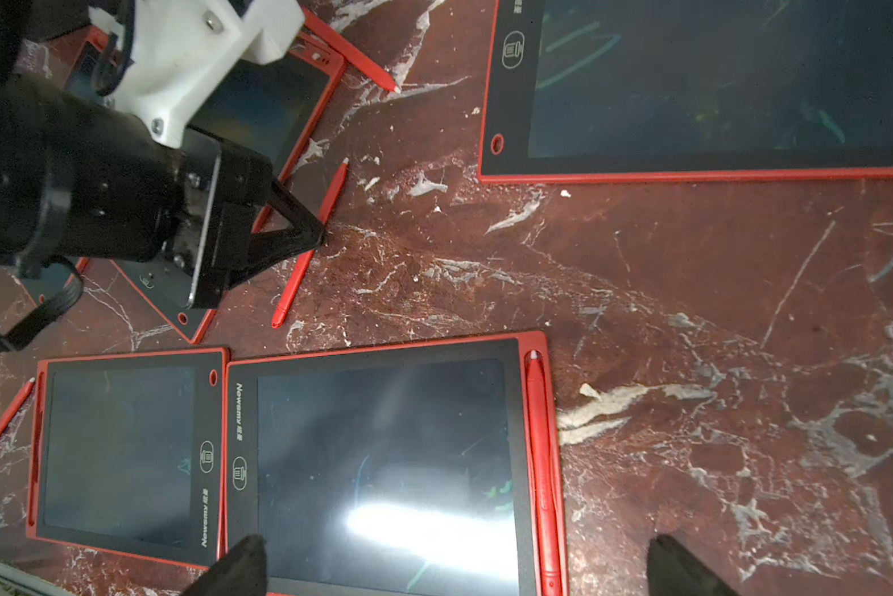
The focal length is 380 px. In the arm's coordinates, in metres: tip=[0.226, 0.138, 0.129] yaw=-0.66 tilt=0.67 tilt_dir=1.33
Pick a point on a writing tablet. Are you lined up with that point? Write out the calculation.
Writing tablet: at (127, 468)
Where the gripper would land, going straight down: (523, 471)
Offset right in the image ~ -0.307 m
Offset up in the image ~ -0.018 m
Image right, in the arm's axes = (cos(yaw), sin(yaw)) = (cos(-0.66), sin(-0.66)) = (0.790, -0.613)
Image up, in the arm's axes = (-sin(yaw), cos(yaw)) = (0.613, 0.790)
Move = offset right * image right + offset up * image up = -0.307 * (0.790, -0.613) + (-0.018) * (0.613, 0.790) = (-0.254, 0.174) m
Goal = tip + move = (0.226, 0.138) + (-0.254, 0.174) = (-0.028, 0.312) m
Distance to move = sqrt((-0.254)**2 + 0.174**2) = 0.308 m
Lined up (within 0.02 m)? 0.308 >= 0.02, so no
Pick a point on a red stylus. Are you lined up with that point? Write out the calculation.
Red stylus: at (343, 169)
Where the gripper would land, going straight down: (523, 471)
Offset right in the image ~ -0.115 m
Offset up in the image ~ 0.176 m
Image right, in the arm's axes = (cos(yaw), sin(yaw)) = (cos(-0.66), sin(-0.66)) = (0.790, -0.613)
Image up, in the arm's axes = (-sin(yaw), cos(yaw)) = (0.613, 0.790)
Move = offset right * image right + offset up * image up = -0.115 * (0.790, -0.613) + 0.176 * (0.613, 0.790) = (0.017, 0.210) m
Goal = tip + move = (0.226, 0.138) + (0.017, 0.210) = (0.243, 0.348) m
Distance to move = sqrt(0.017**2 + 0.210**2) = 0.211 m
Lined up (within 0.02 m)? 0.211 >= 0.02, so no
